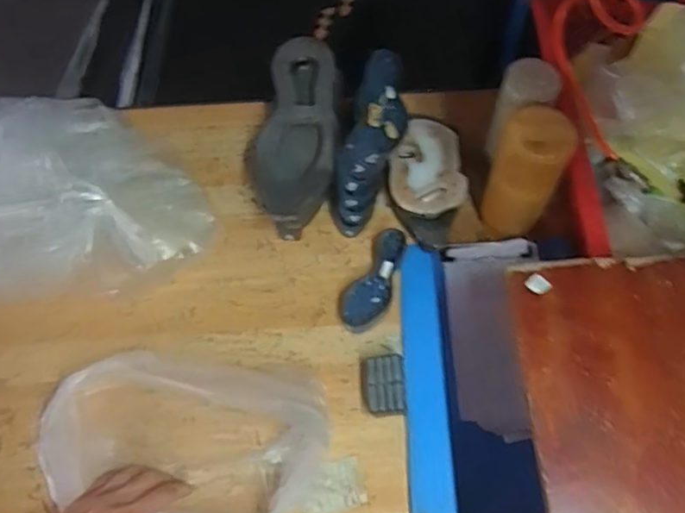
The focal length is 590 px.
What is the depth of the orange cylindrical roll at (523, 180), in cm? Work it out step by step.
Opposite edges: (554, 107), (490, 237)
Physical size ≈ 17.5 cm
Apparent size = √((554 - 490)² + (237 - 107)²) = 145 px
Distance from the camera = focal length · physical size / apparent size = 590 · 17.5 / 145 = 71.2 cm
